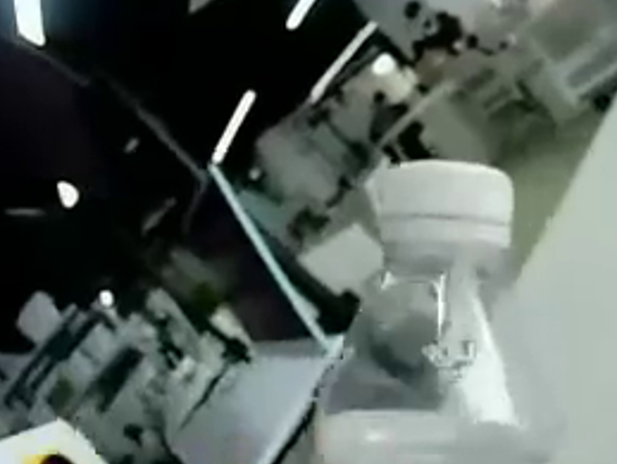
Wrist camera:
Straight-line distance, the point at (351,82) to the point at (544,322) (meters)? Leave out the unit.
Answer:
4.394
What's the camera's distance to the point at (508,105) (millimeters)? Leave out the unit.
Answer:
3649
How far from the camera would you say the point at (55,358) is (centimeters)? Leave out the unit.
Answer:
384.6
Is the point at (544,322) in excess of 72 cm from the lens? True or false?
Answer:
false
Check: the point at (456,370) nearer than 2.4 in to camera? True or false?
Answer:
false
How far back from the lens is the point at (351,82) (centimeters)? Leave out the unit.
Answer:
464.9
